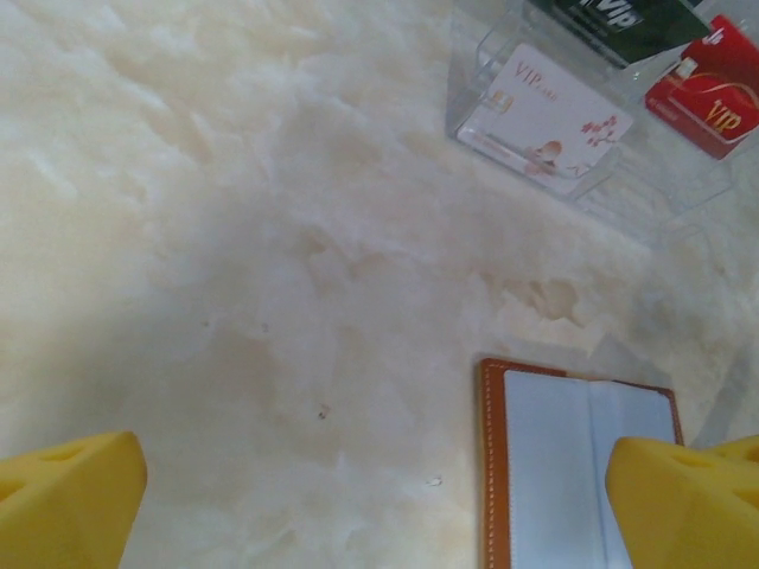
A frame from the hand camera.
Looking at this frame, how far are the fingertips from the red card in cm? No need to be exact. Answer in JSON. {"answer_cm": 31}
